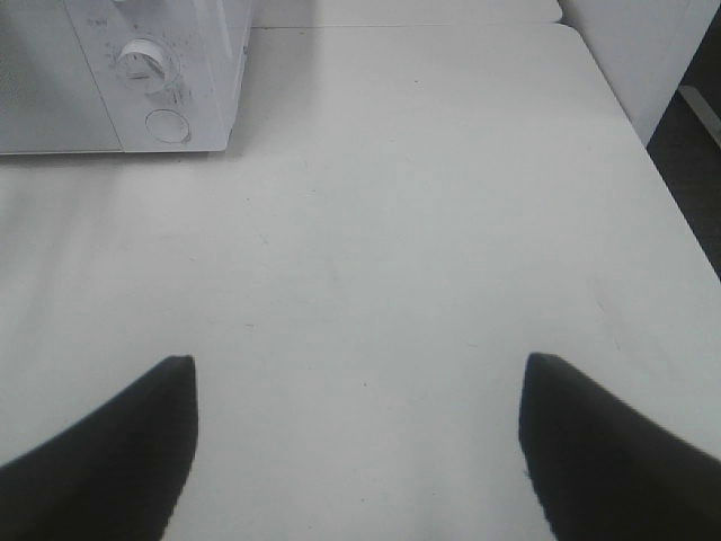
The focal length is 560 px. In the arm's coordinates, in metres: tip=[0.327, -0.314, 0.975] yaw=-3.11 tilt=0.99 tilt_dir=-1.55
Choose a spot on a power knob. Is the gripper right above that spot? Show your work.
Power knob: at (147, 67)
Where the gripper would land: below the image
Error right in the image ≈ -0.151 m
Error up in the image ≈ 0.320 m
Image right, in the arm's axes = (cos(yaw), sin(yaw)) = (cos(-3.11), sin(-3.11)) = (-1.000, -0.032)
Image up, in the arm's axes = (-sin(yaw), cos(yaw)) = (0.032, -1.000)
Move = error right · image right + error up · image up = -0.151 · (-1.000, -0.032) + 0.320 · (0.032, -1.000) = (0.161, -0.315) m
Goal = tip + move = (0.327, -0.314) + (0.161, -0.315) = (0.488, -0.629) m
Length of the move = √(0.161² + (-0.315)²) = 0.354 m
Lined up (within 0.02 m)? 0.354 ≥ 0.02, so no
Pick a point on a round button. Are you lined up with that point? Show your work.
Round button: at (169, 126)
Where the gripper would land: below the image
Error right in the image ≈ -0.153 m
Error up in the image ≈ 0.332 m
Image right, in the arm's axes = (cos(yaw), sin(yaw)) = (cos(-3.11), sin(-3.11)) = (-1.000, -0.032)
Image up, in the arm's axes = (-sin(yaw), cos(yaw)) = (0.032, -1.000)
Move = error right · image right + error up · image up = -0.153 · (-1.000, -0.032) + 0.332 · (0.032, -1.000) = (0.164, -0.327) m
Goal = tip + move = (0.327, -0.314) + (0.164, -0.327) = (0.491, -0.641) m
Length of the move = √(0.164² + (-0.327)²) = 0.366 m
Lined up (within 0.02 m)? 0.366 ≥ 0.02, so no
